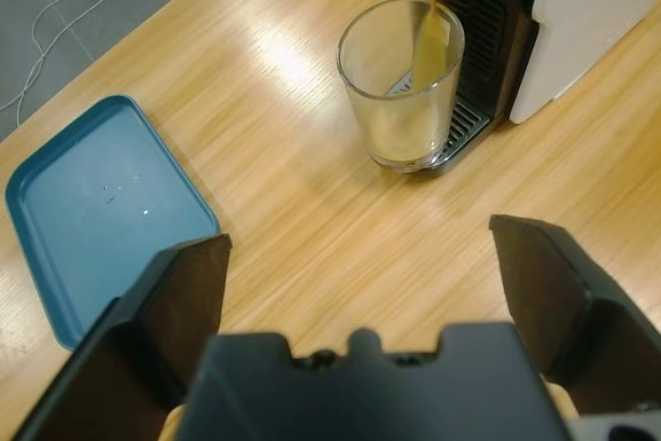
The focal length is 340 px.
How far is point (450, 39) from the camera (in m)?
0.20
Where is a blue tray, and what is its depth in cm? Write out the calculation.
Pixel: (102, 198)
Edge pixels: (30, 269), (171, 156)
Size in pixels = √((171 − 30)² + (269 − 156)²) = 181 px
Real size ≈ 16.9 cm
Depth = focal length × real size / size in pixels = 340 × 16.9 / 181 = 31.7 cm
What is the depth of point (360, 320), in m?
0.26
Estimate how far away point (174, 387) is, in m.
0.08
